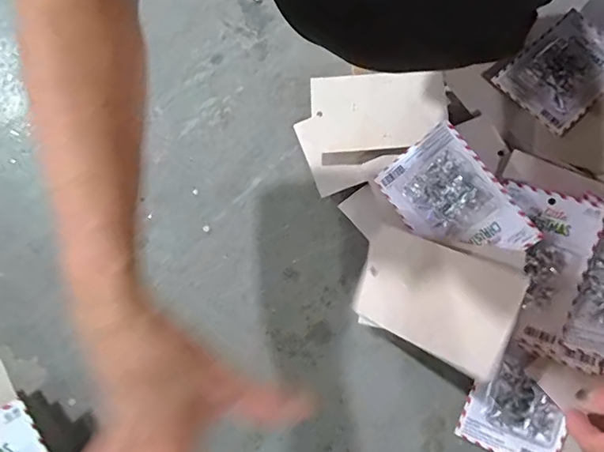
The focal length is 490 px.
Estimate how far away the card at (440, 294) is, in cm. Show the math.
Opposite edges: (361, 276), (512, 329)
Physical size ≈ 12.8 cm
Apparent size = sqrt((512 - 361)^2 + (329 - 276)^2) = 160 px
Depth = focal length * physical size / apparent size = 490 * 12.8 / 160 = 39.2 cm
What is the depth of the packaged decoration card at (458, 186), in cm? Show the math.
Opposite edges: (427, 133), (524, 250)
Physical size ≈ 12.7 cm
Apparent size = sqrt((524 - 427)^2 + (250 - 133)^2) = 152 px
Depth = focal length * physical size / apparent size = 490 * 12.7 / 152 = 40.9 cm
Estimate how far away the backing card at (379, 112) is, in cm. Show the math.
Opposite edges: (312, 115), (446, 105)
Physical size ≈ 12.7 cm
Apparent size = sqrt((446 - 312)^2 + (115 - 105)^2) = 134 px
Depth = focal length * physical size / apparent size = 490 * 12.7 / 134 = 46.4 cm
